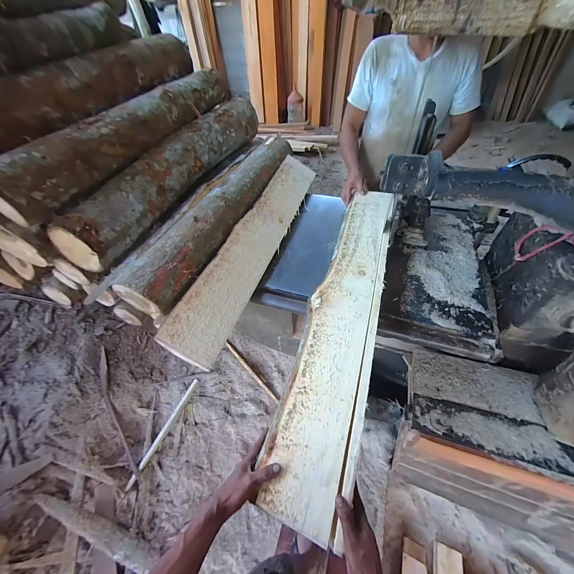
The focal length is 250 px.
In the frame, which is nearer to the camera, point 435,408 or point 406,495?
point 435,408

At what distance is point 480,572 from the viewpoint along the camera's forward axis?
107.0cm

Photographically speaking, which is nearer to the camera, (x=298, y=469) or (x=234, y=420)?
(x=298, y=469)

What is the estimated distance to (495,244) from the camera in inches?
39.42

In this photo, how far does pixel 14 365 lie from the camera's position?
1105 millimetres

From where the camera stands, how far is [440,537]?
1.110 metres

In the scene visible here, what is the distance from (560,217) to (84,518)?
166.8 cm

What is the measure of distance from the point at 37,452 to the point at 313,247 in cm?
134.8

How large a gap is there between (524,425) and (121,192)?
150.9cm

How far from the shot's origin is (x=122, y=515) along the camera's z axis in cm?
100.2

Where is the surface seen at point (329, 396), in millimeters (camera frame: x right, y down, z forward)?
(97, 249, 570)

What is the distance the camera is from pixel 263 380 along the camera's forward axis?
1.334m

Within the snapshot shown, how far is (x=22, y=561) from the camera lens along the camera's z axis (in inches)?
34.56

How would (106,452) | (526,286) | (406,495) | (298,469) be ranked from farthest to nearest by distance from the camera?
(406,495) > (106,452) > (526,286) > (298,469)

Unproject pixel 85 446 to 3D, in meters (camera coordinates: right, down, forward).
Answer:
(-0.847, 0.669, 1.057)

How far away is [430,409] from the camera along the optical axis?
84.5 centimetres

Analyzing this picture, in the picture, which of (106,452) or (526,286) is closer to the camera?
(526,286)

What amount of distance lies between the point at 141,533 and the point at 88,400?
0.569m

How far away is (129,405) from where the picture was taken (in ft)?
3.918

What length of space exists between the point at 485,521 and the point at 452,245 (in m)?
1.211

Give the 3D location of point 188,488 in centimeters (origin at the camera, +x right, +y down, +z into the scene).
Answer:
(-42.3, 86.8, 108.4)

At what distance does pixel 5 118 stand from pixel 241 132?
85.7 cm

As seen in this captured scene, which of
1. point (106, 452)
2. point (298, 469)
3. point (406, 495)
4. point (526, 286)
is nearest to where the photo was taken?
point (298, 469)
